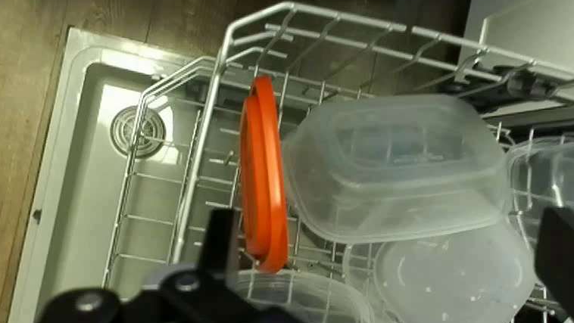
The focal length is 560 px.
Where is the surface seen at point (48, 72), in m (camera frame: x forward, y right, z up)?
(1.037, -0.442, 0.166)

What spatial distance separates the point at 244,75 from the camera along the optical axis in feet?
2.706

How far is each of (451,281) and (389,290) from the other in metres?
0.058

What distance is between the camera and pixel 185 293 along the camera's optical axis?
111mm

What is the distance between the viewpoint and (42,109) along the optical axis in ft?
3.398

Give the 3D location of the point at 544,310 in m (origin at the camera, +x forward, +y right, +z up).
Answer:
(0.551, 0.257, -0.149)

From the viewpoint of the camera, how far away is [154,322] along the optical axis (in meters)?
0.112

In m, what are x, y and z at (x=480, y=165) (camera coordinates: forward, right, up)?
(0.488, 0.170, -0.004)

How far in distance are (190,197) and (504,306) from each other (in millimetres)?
305

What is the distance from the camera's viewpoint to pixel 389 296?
489mm

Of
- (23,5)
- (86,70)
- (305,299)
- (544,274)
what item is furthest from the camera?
(23,5)

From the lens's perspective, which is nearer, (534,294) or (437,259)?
(437,259)

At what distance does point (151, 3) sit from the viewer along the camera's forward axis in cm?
107.3

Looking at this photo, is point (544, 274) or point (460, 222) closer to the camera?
point (544, 274)

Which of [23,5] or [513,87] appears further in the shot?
[23,5]

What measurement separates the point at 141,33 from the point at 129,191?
1.142 ft

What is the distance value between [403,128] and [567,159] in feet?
0.644

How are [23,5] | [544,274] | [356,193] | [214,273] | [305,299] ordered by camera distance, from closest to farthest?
[214,273] < [544,274] < [356,193] < [305,299] < [23,5]

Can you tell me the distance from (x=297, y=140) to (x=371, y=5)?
708 mm

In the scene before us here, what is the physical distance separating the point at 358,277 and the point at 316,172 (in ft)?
0.378

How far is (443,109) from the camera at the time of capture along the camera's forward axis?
0.537m

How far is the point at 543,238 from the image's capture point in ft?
0.519

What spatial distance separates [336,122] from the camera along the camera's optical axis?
19.98 inches
